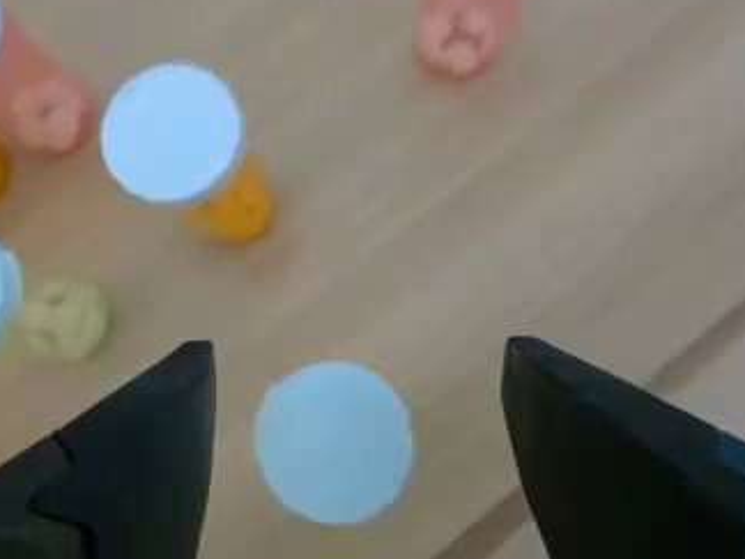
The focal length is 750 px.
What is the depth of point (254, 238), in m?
0.191
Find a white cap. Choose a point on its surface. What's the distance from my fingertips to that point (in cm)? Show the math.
Where the fingertips would meet: at (359, 374), depth ~ 11.0 cm
White cap: at (173, 134), depth ~ 13.7 cm
Ahead = object depth - fingertip depth = 13.7 - 11.0 = 2.7 cm
Right of the fingertips ~ -3.1 cm
Down from the fingertips ~ -3.9 cm
Distance = sqrt(ahead**2 + right**2 + down**2) = sqrt(2.7**2 + (-3.1)**2 + (-3.9)**2) = 5.7 cm
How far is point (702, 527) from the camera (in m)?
0.062
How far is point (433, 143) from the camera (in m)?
0.193
